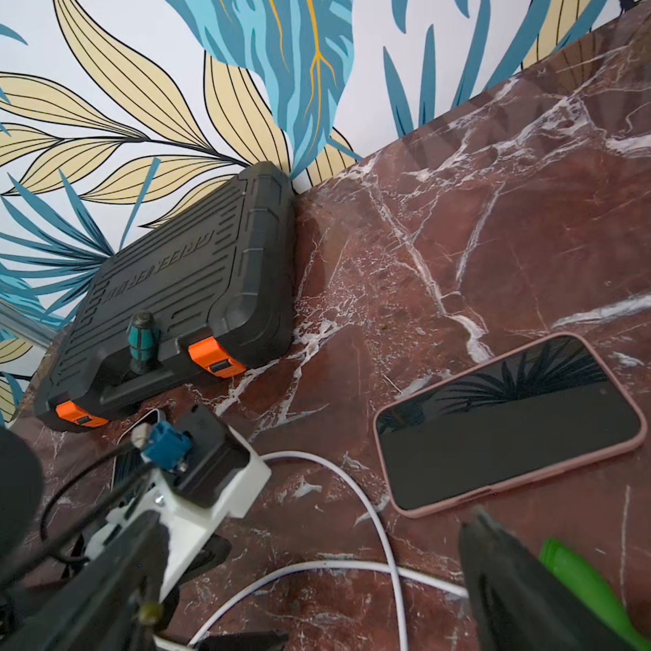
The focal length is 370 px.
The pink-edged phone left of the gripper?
No.
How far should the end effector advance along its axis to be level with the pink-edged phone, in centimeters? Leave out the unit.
11.7
